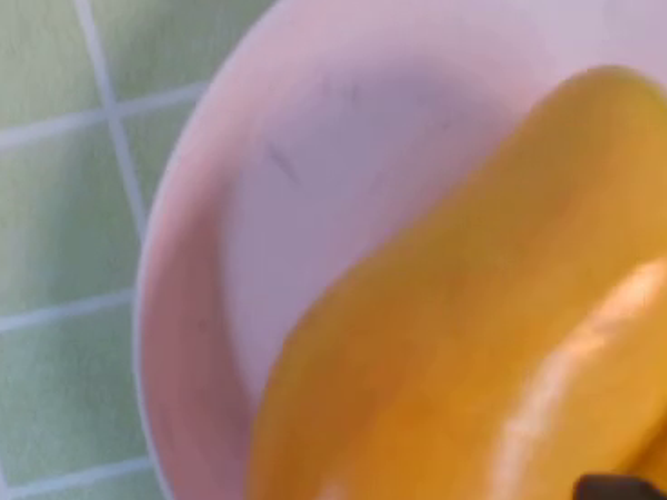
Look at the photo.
The pink plate at 414,62 is at a depth of 238 mm.
Of the spot at 363,129 and the spot at 651,390, the one nearer the lens is the spot at 651,390.
From the viewpoint of this photo, the spot at 17,375 is 246 mm away.
Between the spot at 142,211 and the spot at 651,196, the object deeper in the scene is the spot at 142,211.
From where the picture was taken, the spot at 499,381 is about 193 mm away.
Straight-line distance, the spot at 363,129 to the pink plate at 414,62: 17 mm.
The distance between the lens and the spot at 551,307 is 192 mm.
